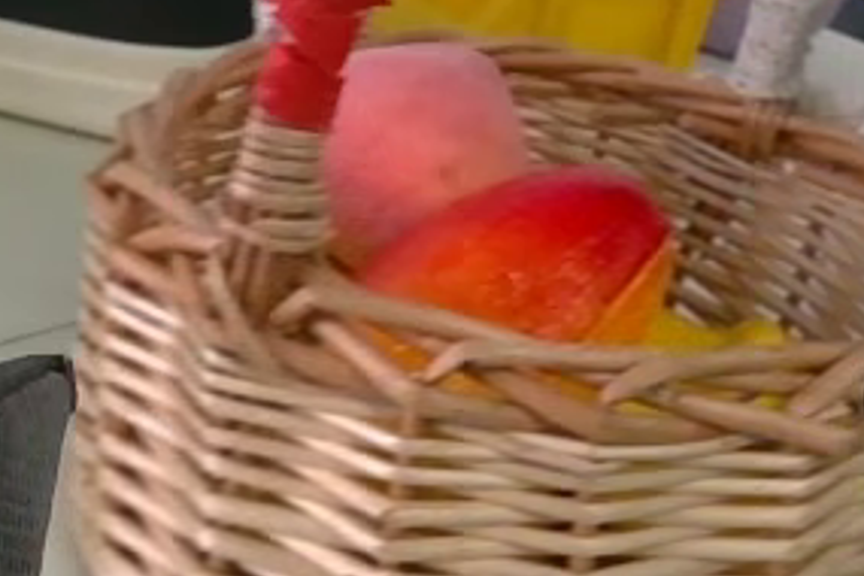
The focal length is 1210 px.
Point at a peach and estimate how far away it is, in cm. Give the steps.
Location: (559, 250)
Endpoints: (374, 254), (671, 254)
Size in pixels = 671 - 374 = 297 px
Actual size ~ 6.1 cm
Depth = focal length * actual size / size in pixels = 1210 * 6.1 / 297 = 24.9 cm
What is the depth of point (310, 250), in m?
0.19
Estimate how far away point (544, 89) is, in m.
0.34
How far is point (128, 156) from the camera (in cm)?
24.4
